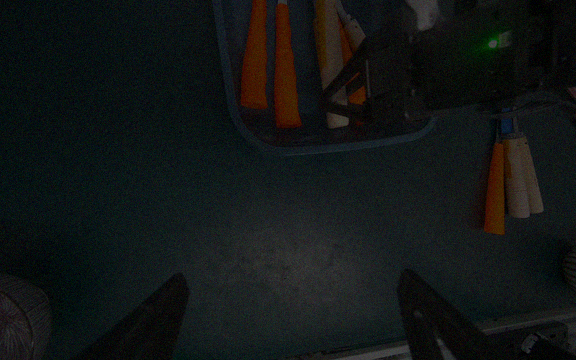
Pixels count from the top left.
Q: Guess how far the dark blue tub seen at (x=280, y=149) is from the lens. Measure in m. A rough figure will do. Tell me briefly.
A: 0.19 metres from the camera.
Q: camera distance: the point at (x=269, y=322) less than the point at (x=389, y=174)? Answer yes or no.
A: yes
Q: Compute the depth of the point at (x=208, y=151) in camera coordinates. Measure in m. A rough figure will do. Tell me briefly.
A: The depth is 0.25 metres.
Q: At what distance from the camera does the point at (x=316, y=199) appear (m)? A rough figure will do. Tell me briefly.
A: I'd estimate 0.28 metres.
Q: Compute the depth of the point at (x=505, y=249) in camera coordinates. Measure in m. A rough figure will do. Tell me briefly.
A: About 0.36 metres from the camera.
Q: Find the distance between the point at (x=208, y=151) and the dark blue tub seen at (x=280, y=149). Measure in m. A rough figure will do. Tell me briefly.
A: Best guess: 0.11 metres.
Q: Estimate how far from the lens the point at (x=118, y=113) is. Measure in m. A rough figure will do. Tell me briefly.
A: 0.23 metres.
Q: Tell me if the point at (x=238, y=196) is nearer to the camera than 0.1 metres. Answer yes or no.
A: no
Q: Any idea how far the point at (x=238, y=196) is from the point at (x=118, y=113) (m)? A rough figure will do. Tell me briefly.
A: 0.16 metres or so.
